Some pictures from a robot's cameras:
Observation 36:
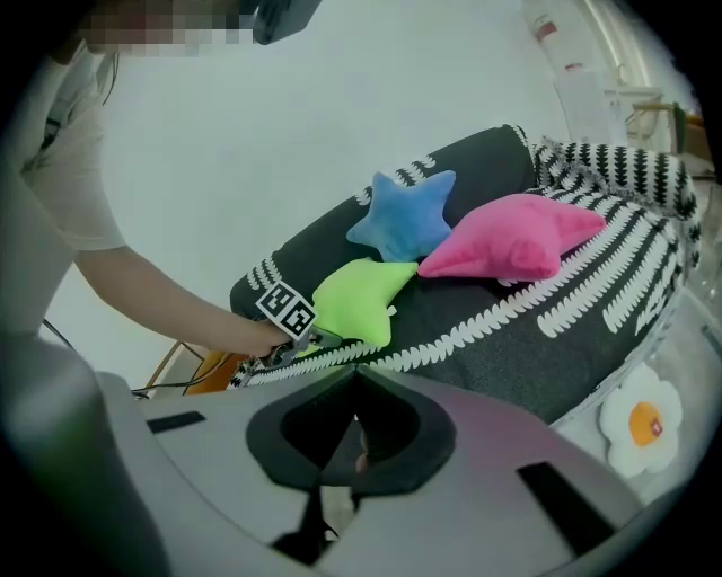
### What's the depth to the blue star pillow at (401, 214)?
0.441 meters

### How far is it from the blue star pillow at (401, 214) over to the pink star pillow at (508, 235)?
0.283 meters

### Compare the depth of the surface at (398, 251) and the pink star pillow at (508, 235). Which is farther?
the surface at (398, 251)

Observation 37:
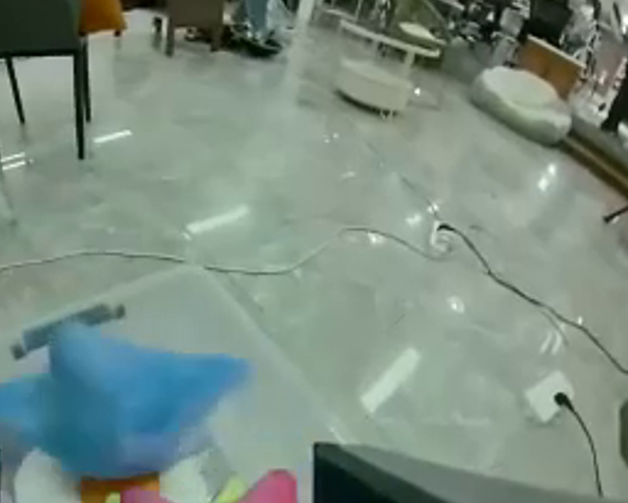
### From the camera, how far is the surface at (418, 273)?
1.269 meters

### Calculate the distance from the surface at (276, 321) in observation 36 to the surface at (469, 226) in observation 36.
0.388 meters

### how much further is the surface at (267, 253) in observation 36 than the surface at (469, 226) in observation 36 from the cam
0.421 meters

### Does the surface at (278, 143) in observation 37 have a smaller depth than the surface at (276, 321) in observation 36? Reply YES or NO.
NO

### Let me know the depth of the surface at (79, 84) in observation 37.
1.023 meters

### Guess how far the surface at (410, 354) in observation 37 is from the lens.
0.995 meters

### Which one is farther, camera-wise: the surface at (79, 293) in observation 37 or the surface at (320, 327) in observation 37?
the surface at (320, 327) in observation 37

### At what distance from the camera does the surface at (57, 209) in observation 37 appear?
0.947 meters

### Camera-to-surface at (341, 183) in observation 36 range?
0.590 meters

